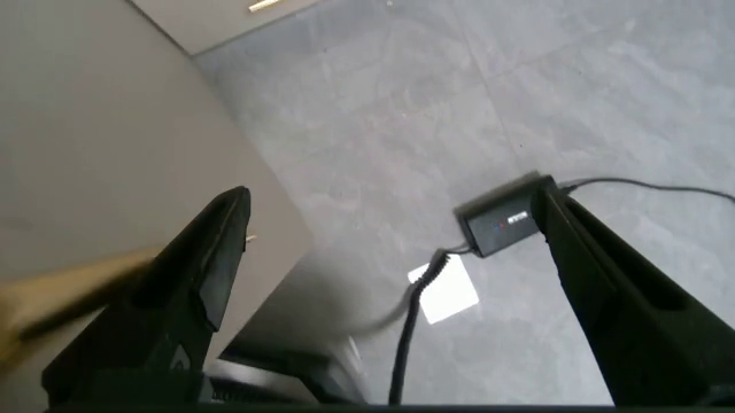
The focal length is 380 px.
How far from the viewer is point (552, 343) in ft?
2.760

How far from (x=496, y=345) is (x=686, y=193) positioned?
1.858 feet

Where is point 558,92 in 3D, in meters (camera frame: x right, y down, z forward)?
(0.428, -0.256, 0.831)

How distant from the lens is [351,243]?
0.805 m

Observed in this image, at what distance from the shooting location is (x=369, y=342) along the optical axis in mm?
823

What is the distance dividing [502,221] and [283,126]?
49.9cm

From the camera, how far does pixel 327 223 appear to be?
2.616 ft

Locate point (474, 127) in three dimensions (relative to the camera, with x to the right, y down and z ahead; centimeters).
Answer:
(23.4, -17.2, 81.5)

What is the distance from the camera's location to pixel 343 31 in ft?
2.588

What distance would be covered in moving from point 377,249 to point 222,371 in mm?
378

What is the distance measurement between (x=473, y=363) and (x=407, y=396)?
167 mm

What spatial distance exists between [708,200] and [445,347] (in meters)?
0.703

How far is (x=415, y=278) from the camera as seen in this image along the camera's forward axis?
82.0 centimetres

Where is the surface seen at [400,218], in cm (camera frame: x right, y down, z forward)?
(7.0, 2.7, 81.0)

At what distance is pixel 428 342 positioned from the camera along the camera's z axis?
825mm

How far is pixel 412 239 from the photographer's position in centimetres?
81.5

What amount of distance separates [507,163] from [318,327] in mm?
550

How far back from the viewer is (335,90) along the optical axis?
0.788 m
